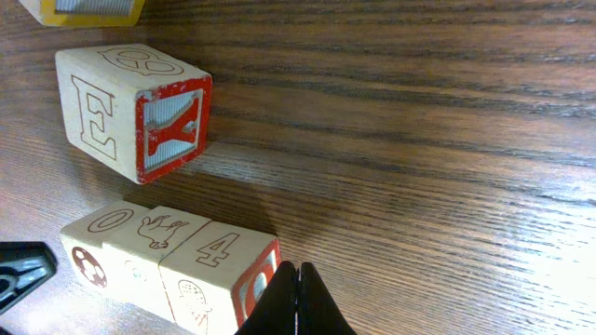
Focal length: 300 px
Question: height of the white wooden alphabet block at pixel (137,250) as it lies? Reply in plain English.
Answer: It stands 30 mm high.

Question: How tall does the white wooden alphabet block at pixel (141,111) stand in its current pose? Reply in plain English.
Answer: It's 31 mm tall.

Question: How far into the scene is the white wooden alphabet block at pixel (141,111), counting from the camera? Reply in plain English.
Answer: That's 77 mm.

